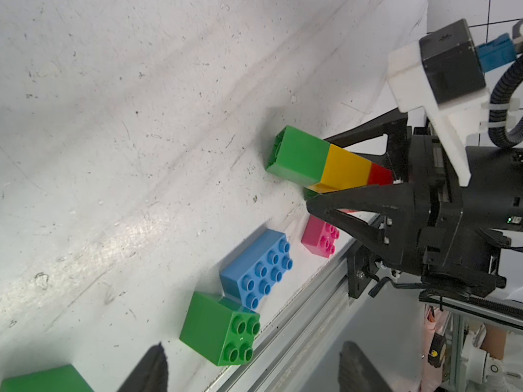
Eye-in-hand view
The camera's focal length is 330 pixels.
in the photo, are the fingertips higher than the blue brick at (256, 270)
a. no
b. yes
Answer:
a
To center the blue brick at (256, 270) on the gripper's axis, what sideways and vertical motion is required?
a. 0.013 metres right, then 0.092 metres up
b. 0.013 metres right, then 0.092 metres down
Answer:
b
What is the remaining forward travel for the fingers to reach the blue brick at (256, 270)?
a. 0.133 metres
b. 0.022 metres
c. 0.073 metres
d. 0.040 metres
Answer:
a
